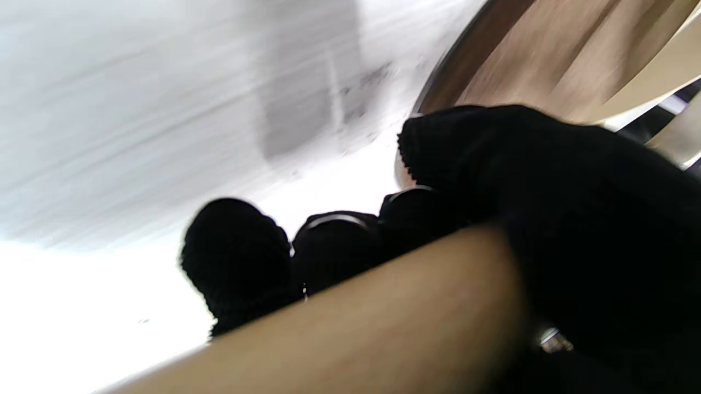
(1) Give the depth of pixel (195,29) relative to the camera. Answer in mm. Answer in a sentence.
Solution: Pixel (195,29) is at a depth of 70 mm.
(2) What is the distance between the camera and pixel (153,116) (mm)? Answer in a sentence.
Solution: The camera is separated from pixel (153,116) by 80 mm.
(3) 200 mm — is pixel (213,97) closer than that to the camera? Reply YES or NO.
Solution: YES
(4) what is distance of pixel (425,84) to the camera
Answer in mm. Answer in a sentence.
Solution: The estimated depth of pixel (425,84) from the camera is 133 mm.
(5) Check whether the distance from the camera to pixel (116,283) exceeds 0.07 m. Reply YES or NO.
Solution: YES
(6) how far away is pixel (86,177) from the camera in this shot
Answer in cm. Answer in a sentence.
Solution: The camera is separated from pixel (86,177) by 8.1 cm.
